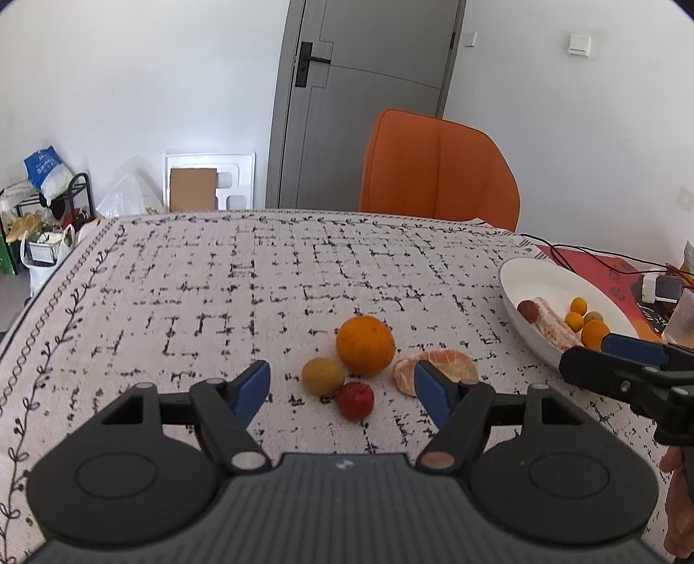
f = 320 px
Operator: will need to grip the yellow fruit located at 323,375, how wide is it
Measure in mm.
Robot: Best guess: 25 millimeters.
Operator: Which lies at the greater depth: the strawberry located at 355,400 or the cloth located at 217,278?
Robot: The cloth is further away.
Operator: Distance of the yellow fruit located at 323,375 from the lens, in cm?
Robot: Roughly 19.8 centimeters.
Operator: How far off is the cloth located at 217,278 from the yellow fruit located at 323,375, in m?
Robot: Just about 0.153 meters.
